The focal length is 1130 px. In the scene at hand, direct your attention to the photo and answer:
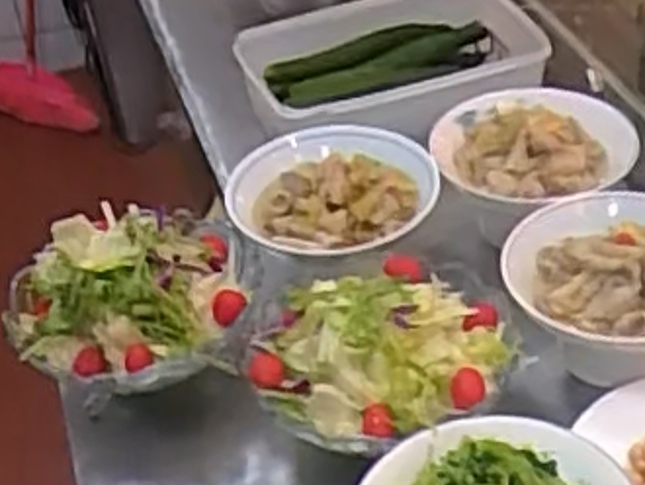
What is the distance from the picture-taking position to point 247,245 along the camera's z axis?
41.95 inches

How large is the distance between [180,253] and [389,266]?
19.4 centimetres

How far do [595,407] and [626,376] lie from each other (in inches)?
2.04

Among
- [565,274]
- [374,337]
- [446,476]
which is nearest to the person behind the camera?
[446,476]

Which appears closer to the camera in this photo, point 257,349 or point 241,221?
point 257,349

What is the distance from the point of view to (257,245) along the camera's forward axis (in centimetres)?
105.8

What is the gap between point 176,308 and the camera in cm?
97.8

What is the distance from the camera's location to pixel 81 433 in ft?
3.358

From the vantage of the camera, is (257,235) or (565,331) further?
(257,235)

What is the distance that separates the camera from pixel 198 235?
1.071m

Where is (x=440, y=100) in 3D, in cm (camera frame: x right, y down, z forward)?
(12.7, -15.1, 122.9)

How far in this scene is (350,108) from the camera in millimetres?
1208

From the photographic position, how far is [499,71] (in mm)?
1255

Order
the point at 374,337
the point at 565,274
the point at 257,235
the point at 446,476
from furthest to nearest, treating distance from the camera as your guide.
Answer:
the point at 257,235
the point at 565,274
the point at 374,337
the point at 446,476

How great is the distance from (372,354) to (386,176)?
26.7cm

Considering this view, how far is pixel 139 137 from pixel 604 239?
82.54 inches

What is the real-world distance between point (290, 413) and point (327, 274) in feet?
0.539

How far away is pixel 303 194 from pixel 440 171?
138 millimetres

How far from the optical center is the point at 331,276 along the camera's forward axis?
101.1 cm

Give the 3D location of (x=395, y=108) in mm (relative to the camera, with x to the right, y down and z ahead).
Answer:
(79, -142, 1224)

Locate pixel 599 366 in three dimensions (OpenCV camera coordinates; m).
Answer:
(0.237, 0.106, 0.957)

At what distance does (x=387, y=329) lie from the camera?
0.876 meters

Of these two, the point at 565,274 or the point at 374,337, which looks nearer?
the point at 374,337
